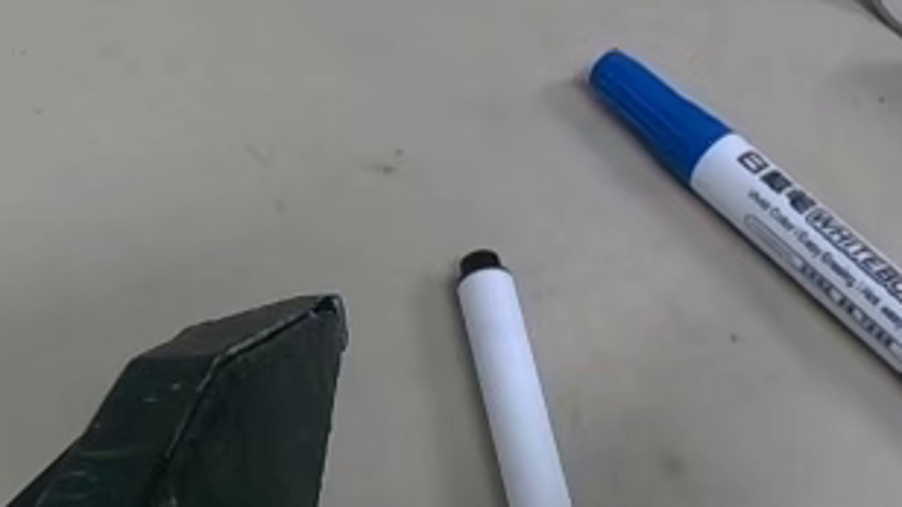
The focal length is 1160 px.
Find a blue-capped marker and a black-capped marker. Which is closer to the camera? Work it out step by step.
Blue-capped marker: pixel (868, 306), depth ~ 17.3 cm
Black-capped marker: pixel (534, 487), depth ~ 14.8 cm
Depths: 14.8 < 17.3
Closer to the camera: black-capped marker
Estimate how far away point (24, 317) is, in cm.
16.0
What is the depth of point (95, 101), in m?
0.187
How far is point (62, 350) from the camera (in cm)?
15.8
